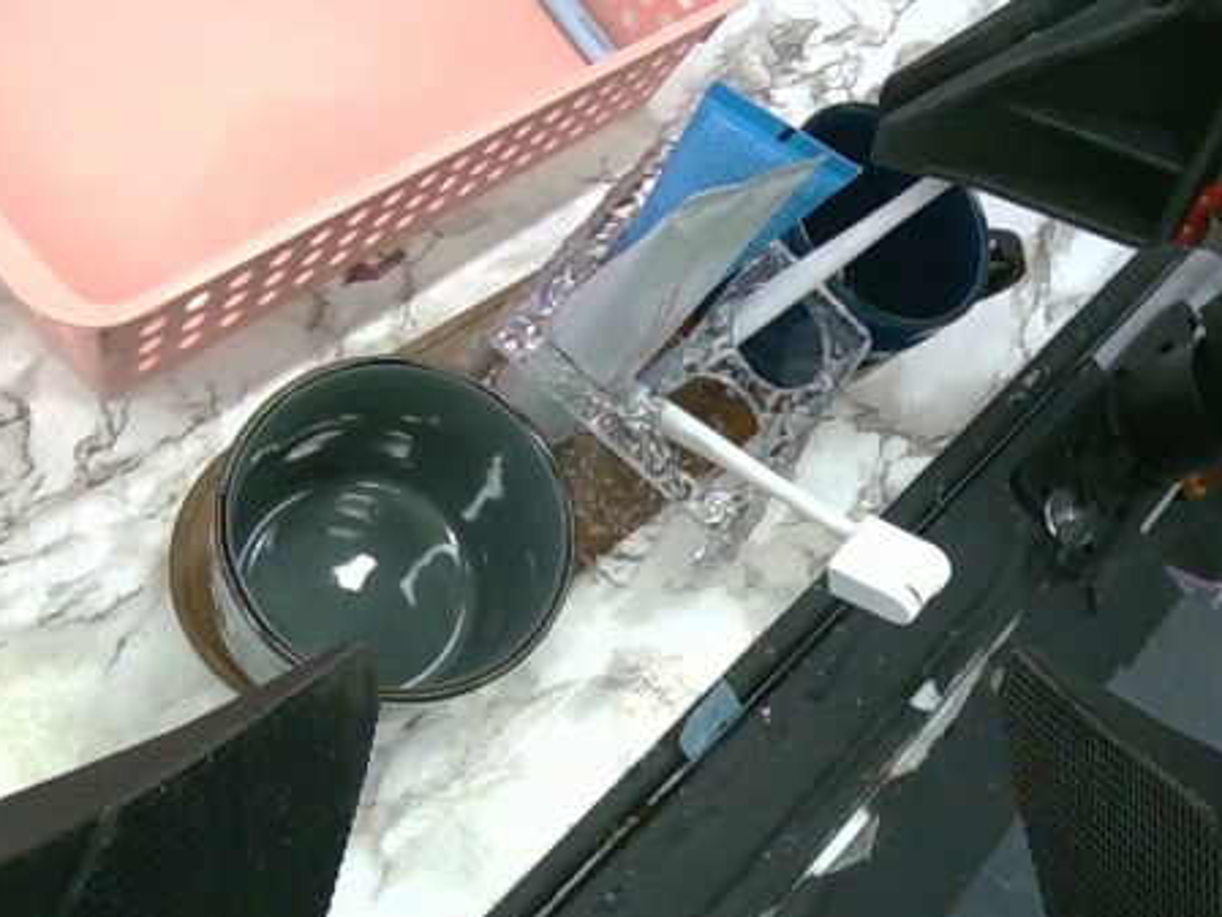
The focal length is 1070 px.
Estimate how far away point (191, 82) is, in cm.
38.5
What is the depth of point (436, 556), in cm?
34.9
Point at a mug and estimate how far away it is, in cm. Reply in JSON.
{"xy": [390, 515], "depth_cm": 34.4}
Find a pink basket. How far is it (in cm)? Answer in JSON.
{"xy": [178, 88], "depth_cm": 38.2}
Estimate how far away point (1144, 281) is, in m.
0.633
